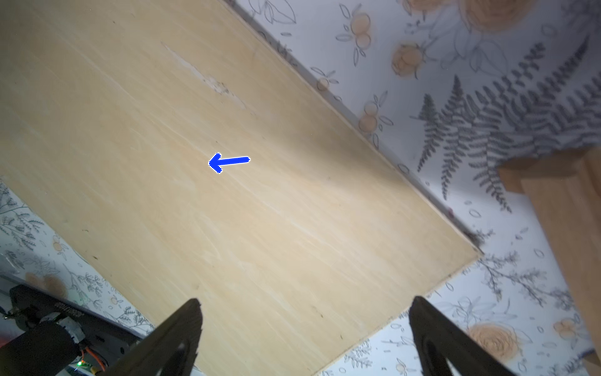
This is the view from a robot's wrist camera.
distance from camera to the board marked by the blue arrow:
18 centimetres.
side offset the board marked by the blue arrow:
8 centimetres left.
